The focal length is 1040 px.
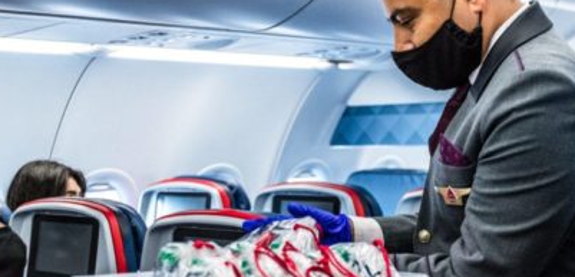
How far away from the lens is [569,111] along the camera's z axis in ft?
6.15

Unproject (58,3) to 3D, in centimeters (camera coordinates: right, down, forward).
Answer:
(-109, -64, 490)

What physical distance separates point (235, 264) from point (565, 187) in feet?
2.30

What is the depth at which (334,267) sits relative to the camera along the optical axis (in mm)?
1544

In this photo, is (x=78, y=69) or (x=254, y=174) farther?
(x=254, y=174)

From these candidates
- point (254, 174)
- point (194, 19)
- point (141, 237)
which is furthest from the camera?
point (254, 174)

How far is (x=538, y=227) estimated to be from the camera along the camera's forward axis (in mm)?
1846

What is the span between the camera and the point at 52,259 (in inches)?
176

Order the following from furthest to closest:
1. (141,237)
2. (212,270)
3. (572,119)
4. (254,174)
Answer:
(254,174) → (141,237) → (572,119) → (212,270)

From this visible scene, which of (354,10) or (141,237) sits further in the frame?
(354,10)

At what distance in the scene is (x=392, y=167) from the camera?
31.8 ft

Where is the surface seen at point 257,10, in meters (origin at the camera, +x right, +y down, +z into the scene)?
(-0.17, -0.70, 5.74)

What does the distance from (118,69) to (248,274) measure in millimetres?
6293

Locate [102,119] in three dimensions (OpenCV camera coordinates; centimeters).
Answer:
(-138, -14, 773)

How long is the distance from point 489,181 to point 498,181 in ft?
0.06

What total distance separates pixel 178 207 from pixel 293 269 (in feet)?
18.5

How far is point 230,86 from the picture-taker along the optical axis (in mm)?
8590

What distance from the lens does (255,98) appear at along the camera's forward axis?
352 inches

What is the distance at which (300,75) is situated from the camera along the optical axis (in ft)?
30.0

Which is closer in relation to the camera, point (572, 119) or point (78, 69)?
point (572, 119)

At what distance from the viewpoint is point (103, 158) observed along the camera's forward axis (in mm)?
7801

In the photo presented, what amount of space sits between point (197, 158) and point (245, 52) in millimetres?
1531

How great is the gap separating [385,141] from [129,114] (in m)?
2.83
